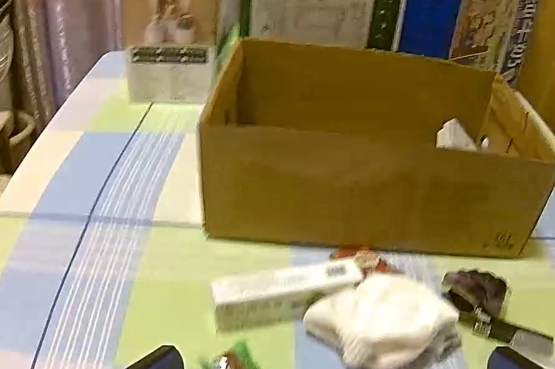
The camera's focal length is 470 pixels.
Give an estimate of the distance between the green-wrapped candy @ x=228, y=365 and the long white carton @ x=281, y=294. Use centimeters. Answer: 7.2 centimeters.
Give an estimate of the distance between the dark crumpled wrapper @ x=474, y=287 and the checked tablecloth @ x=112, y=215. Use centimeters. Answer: 37.6 centimeters.
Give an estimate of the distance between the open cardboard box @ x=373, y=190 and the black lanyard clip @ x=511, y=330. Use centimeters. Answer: 18.4 centimeters.
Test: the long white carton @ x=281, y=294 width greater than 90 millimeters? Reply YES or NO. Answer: NO.
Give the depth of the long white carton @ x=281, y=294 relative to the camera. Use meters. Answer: 0.373 meters.
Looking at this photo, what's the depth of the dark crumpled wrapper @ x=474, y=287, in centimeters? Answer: 40.7 centimeters.
